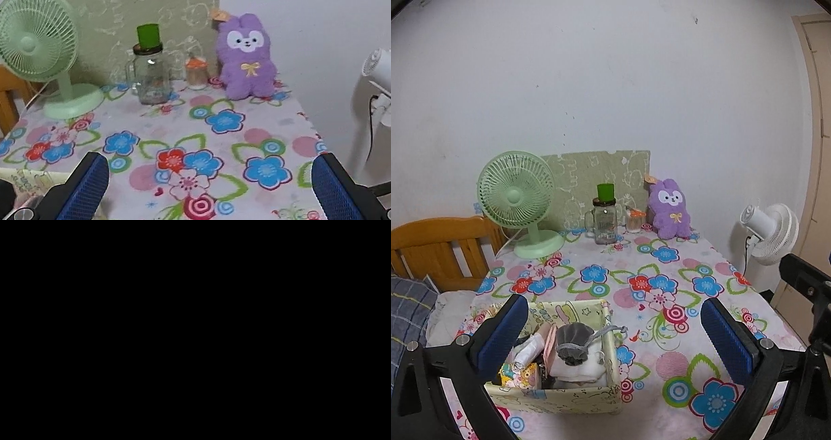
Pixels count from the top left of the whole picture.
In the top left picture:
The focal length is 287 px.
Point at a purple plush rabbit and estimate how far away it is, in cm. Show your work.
Position in the image: (249, 58)
Opposite edges: (219, 61), (270, 54)
Span in pixels = sqrt((270 - 219)^2 + (61 - 54)^2) = 51 px
Actual span: about 12.7 cm
Depth = focal length * actual span / span in pixels = 287 * 12.7 / 51 = 71.5 cm
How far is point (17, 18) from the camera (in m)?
0.489
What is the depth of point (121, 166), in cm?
48.1
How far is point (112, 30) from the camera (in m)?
0.749
